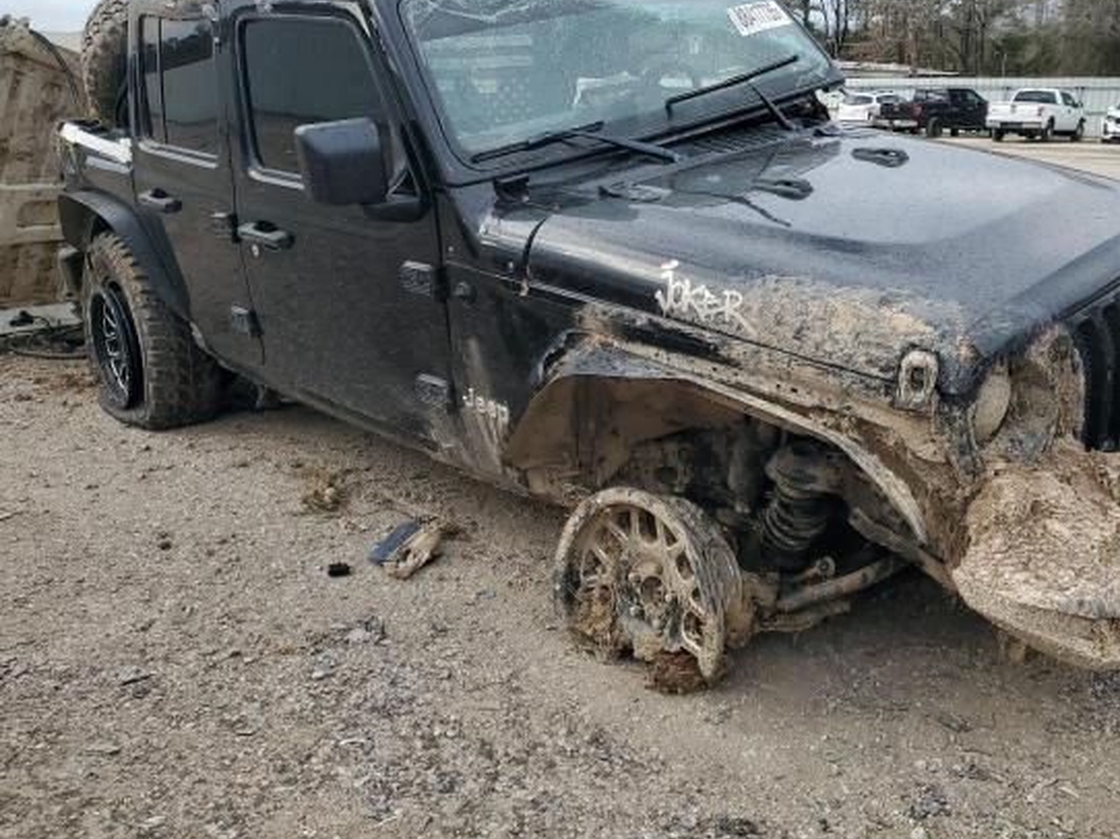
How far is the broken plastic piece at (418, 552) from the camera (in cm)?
440.2
